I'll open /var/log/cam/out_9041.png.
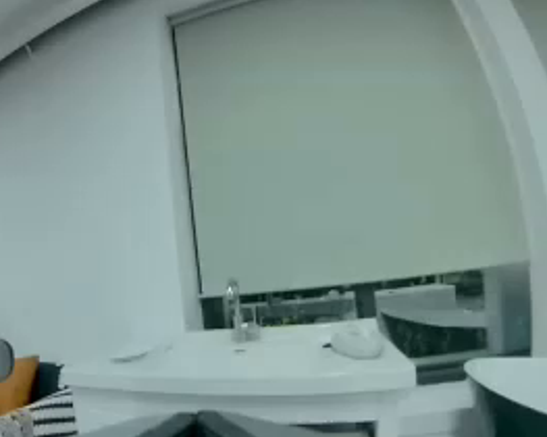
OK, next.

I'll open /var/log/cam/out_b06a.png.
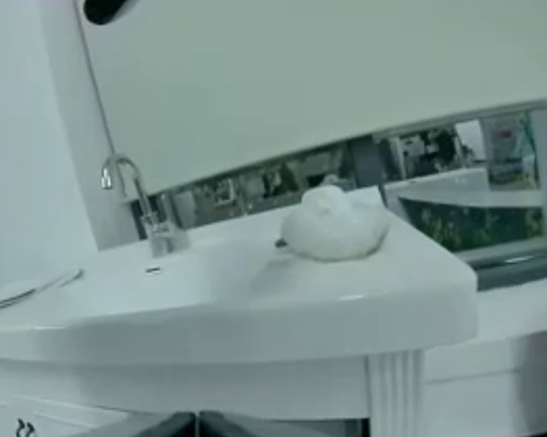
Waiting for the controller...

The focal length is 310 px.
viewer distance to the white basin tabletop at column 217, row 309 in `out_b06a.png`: 0.8 ft
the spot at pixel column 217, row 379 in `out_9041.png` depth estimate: 2.3 ft
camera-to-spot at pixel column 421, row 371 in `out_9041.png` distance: 4.7 ft
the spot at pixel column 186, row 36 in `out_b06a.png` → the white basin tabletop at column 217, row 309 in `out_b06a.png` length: 3.0 ft
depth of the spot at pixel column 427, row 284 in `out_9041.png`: 6.4 ft
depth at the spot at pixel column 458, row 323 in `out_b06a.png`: 0.7 ft
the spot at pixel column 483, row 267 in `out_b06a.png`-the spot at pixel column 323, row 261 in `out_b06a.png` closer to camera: the spot at pixel column 323, row 261 in `out_b06a.png`
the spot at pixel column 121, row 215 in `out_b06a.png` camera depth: 3.2 ft
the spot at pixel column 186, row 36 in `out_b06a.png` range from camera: 2.8 ft
